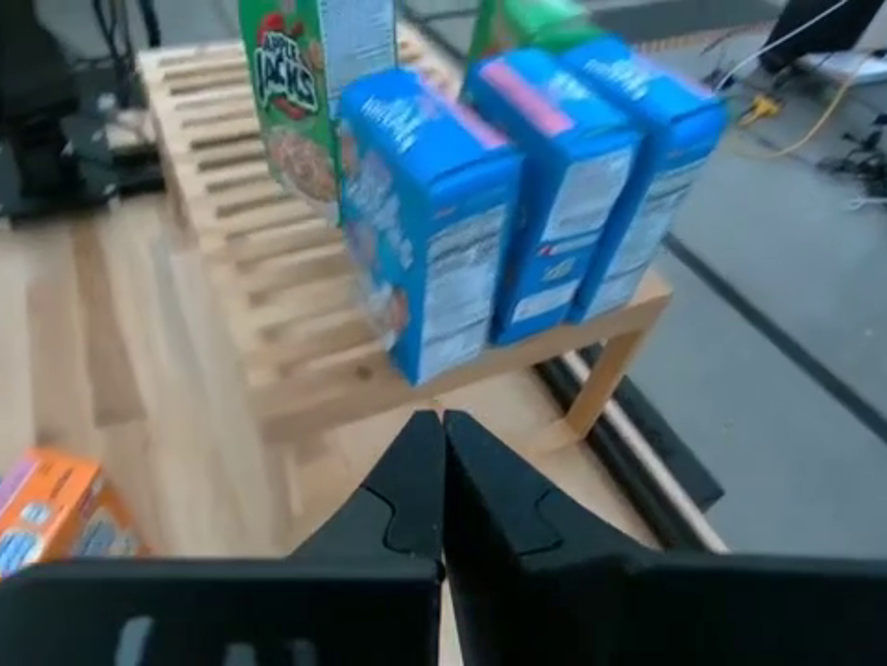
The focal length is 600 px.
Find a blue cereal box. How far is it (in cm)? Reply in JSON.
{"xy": [431, 184], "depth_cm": 20.6}
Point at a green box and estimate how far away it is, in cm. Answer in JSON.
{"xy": [320, 43], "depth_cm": 24.6}
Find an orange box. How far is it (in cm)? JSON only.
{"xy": [52, 517], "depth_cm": 28.8}
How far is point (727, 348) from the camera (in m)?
1.718
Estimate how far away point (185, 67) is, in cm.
50.1
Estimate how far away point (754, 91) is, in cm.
282.3
